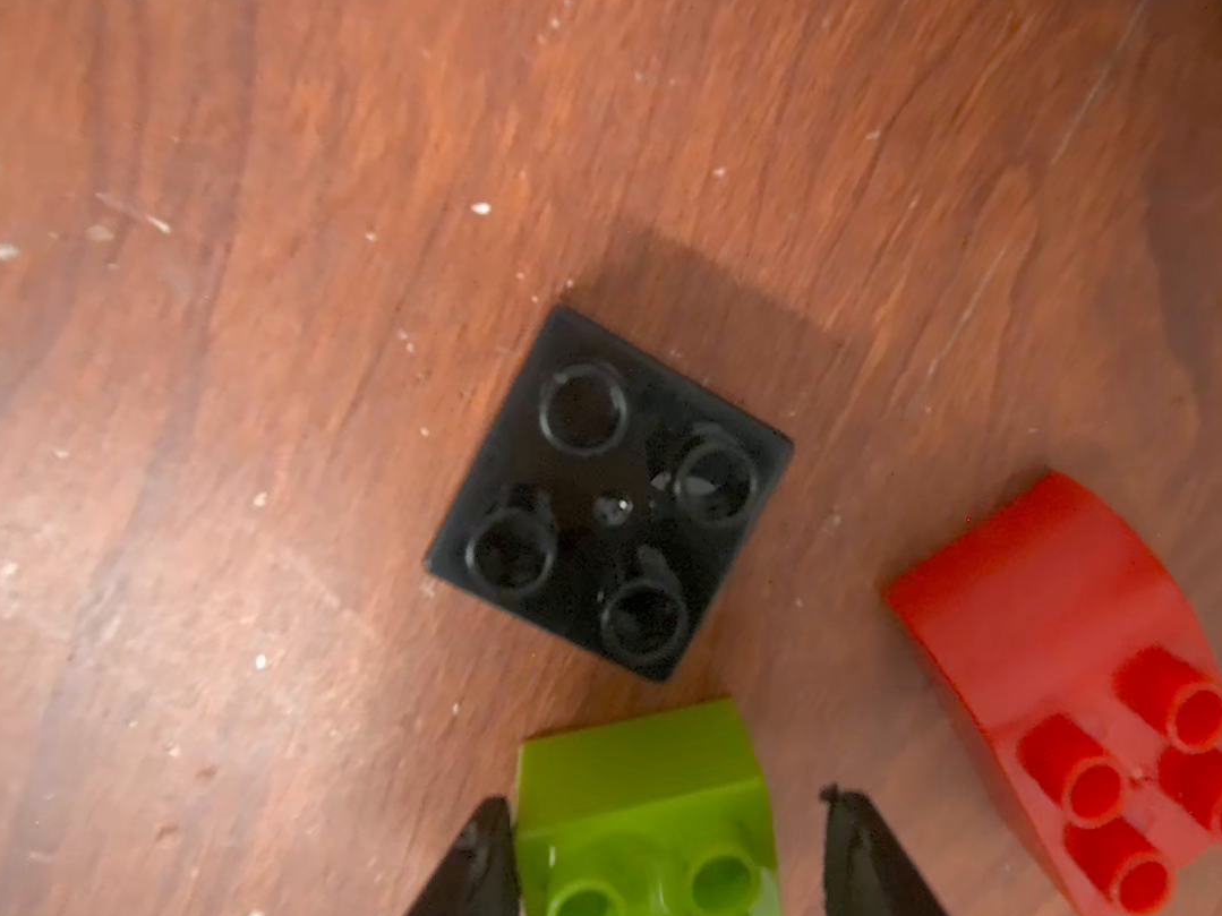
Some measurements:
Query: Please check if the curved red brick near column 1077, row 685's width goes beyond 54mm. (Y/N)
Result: N
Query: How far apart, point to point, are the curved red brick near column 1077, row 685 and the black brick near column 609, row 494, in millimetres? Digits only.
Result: 68
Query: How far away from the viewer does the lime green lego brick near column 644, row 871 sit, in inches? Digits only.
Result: 3.5
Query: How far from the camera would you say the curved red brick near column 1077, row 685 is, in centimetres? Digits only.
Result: 10.2
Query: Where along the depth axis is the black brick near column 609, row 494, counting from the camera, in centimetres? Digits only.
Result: 8.6
